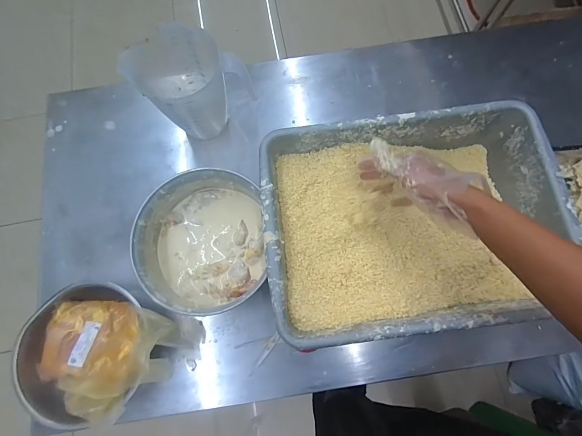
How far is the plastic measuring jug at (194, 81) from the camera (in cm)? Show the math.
Edges: (130, 46), (222, 131)
Real size ≈ 24.6 cm
Size in the image = √((222 - 130)² + (131 - 46)²) = 125 px
Focal length ≈ 310 px
Depth = focal length · real size / size in the image = 310 · 24.6 / 125 = 61.0 cm
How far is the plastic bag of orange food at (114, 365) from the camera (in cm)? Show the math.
Edges: (40, 357), (199, 356)
Real size ≈ 26.5 cm
Size in the image = √((199 - 40)² + (357 - 356)²) = 159 px
Depth = focal length · real size / size in the image = 310 · 26.5 / 159 = 51.7 cm
